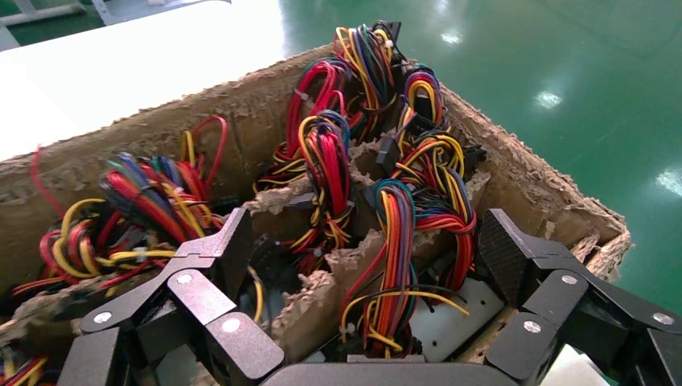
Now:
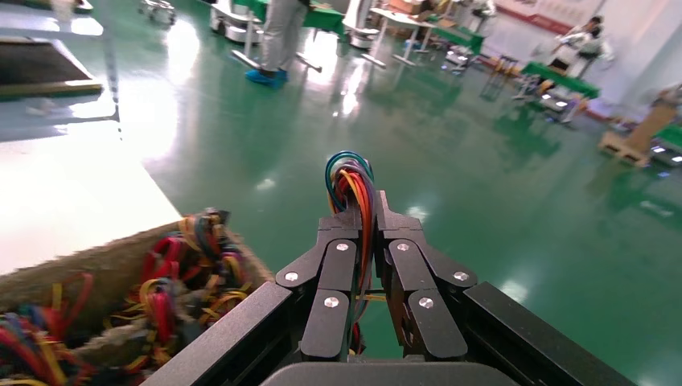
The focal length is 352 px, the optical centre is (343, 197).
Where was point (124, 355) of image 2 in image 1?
[285, 228]
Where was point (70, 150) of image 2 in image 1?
[186, 20]
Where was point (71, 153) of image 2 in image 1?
[187, 22]
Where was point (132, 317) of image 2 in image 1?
[286, 180]
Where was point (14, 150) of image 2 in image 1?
[138, 26]
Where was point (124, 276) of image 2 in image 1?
[266, 128]
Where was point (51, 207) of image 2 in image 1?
[179, 79]
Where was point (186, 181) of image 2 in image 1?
hidden
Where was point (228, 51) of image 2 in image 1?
out of view
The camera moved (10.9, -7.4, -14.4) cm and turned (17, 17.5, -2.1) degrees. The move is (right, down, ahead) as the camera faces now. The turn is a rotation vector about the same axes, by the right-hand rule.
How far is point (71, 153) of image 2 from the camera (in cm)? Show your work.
Same point in image 1: (187, 22)
Lens distortion: small
Corrected for the turn = (187, 22) rotated by (-17, -17.5, 2.1) degrees = (67, 110)
Shift in y = 110 - 153 = -43 px
Pixels from centre = 110 - 197 = -87 px
Depth = (focal length * move down - pixels from centre * move ahead) / shift = (352 * (-7.4) - (-87) * (-14.4)) / (-43) = (-2604.8 - 1252.8) / (-43) = -3857.6 / (-43) = 89.7 cm
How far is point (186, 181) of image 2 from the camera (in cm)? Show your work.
Same point in image 1: hidden, so can't triangulate
Depth ~ 180.0 cm
